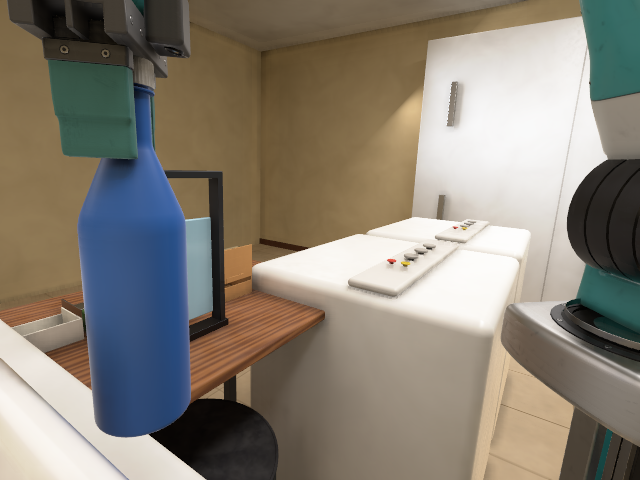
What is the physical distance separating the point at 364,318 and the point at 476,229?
1.085 meters

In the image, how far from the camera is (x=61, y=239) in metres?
2.975

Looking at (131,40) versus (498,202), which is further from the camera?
(498,202)

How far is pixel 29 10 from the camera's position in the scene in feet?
0.548

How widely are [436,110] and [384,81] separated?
2.983 feet

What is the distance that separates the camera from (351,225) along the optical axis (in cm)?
420.3

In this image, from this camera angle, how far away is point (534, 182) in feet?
9.035

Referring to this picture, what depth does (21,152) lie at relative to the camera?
2.668 metres

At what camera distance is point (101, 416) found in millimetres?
236

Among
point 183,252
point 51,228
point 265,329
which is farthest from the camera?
point 51,228

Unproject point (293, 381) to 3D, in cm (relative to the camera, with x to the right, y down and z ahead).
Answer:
(-7.5, 39.9, 97.9)

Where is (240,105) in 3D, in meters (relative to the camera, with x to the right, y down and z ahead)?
(-1.007, -1.704, 4.400)

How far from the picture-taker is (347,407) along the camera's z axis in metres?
0.887

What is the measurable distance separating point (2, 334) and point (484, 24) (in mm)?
3875

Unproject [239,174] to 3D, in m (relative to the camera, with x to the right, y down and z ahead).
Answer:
(-1.056, -0.859, 4.555)

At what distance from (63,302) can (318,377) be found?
2.127 ft

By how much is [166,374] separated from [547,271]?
10.541 feet

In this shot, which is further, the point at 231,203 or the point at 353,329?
the point at 231,203

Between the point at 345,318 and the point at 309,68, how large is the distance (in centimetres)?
404.3

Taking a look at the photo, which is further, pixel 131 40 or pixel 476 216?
pixel 476 216

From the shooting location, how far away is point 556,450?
147.1cm

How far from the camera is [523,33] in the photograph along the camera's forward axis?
2648mm

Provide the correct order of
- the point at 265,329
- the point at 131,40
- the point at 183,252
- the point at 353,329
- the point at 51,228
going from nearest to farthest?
1. the point at 131,40
2. the point at 183,252
3. the point at 265,329
4. the point at 353,329
5. the point at 51,228
